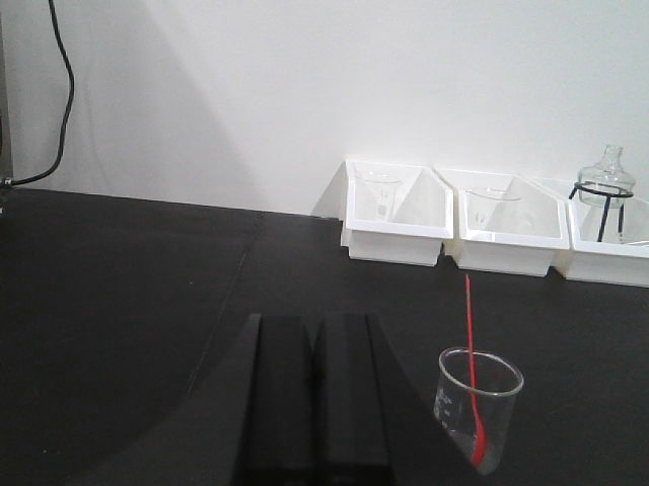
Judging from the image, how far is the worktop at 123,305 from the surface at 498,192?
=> 64.1cm.
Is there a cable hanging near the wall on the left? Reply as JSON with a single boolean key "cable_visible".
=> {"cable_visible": true}
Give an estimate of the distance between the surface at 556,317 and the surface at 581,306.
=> 6.4cm.
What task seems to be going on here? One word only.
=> Stirring
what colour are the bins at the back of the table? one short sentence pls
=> The bins are white.
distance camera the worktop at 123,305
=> 53.4cm.
